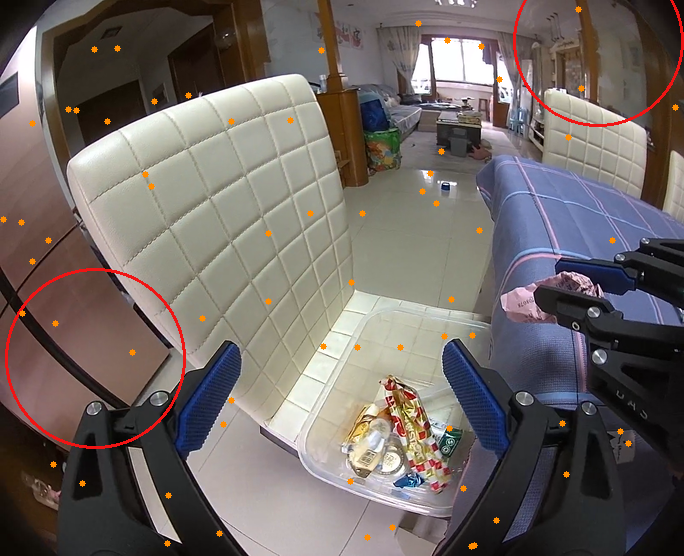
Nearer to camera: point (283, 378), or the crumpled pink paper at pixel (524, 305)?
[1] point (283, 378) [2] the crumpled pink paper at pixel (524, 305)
2

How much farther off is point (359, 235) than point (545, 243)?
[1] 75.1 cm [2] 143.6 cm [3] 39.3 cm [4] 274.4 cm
2

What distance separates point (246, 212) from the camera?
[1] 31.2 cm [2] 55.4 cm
1

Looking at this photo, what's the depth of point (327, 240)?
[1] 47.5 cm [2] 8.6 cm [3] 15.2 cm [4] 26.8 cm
1

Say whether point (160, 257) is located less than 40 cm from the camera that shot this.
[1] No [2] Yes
2

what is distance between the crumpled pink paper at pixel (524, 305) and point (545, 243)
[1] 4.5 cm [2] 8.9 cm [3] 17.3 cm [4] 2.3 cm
3

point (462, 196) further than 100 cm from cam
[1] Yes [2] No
1

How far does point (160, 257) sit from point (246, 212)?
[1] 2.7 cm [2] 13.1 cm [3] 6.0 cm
2

